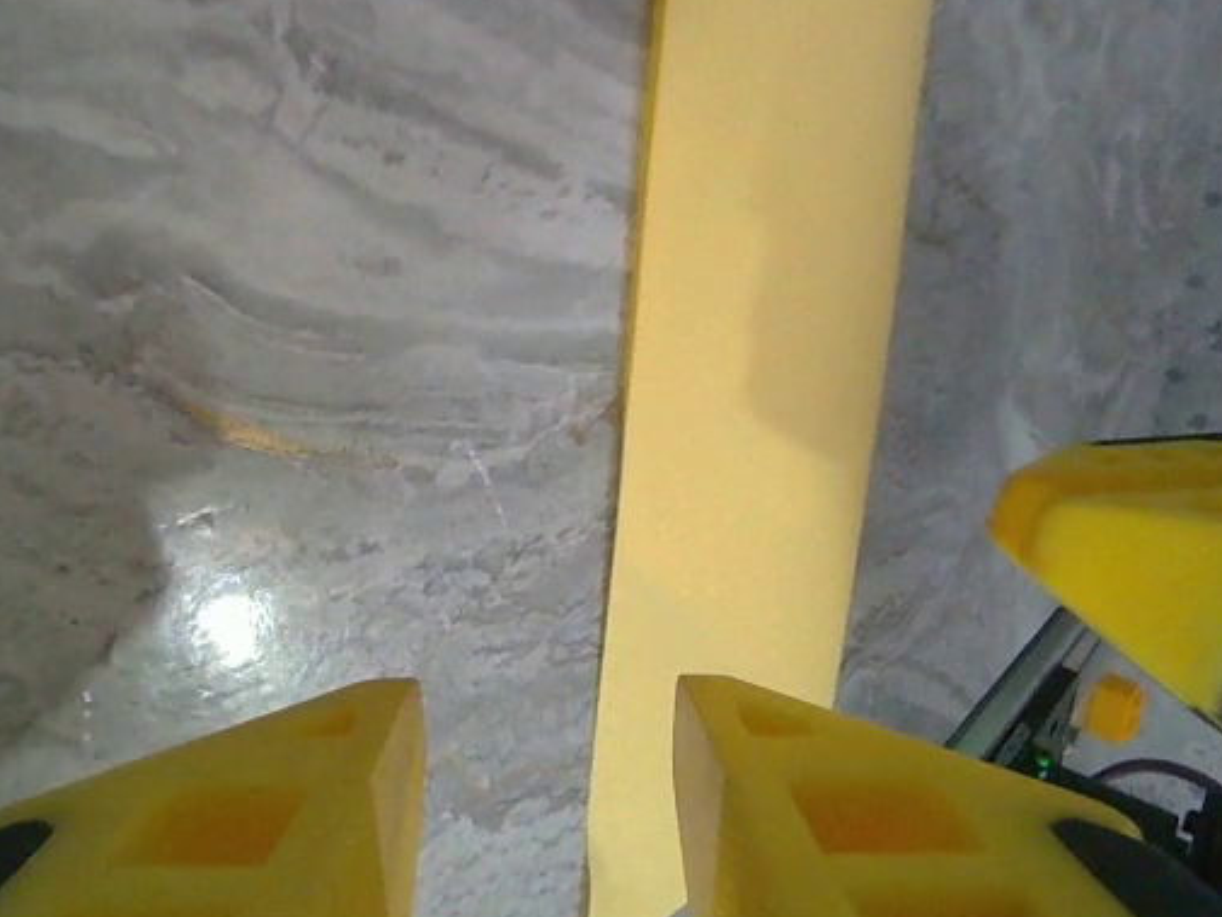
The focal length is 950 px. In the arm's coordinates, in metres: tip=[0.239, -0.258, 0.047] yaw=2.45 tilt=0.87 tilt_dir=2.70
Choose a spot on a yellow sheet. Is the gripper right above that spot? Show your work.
Yellow sheet: at (792, 32)
Going straight down, the gripper lands at: (335, 619)
Offset right in the image ≈ 0.093 m
Offset up in the image ≈ 0.072 m
Image right, in the arm's axes = (cos(yaw), sin(yaw)) = (cos(2.45), sin(2.45)) = (-0.770, 0.638)
Image up, in the arm's axes = (-sin(yaw), cos(yaw)) = (-0.638, -0.770)
Move = offset right * image right + offset up * image up = 0.093 * (-0.770, 0.638) + 0.072 * (-0.638, -0.770) = (-0.118, 0.004) m
New position = tip + move = (0.239, -0.258) + (-0.118, 0.004) = (0.121, -0.254) m
Length of the move = sqrt((-0.118)^2 + 0.004^2) = 0.118 m
Lined up (within 0.02 m)? 0.118 >= 0.02, so no
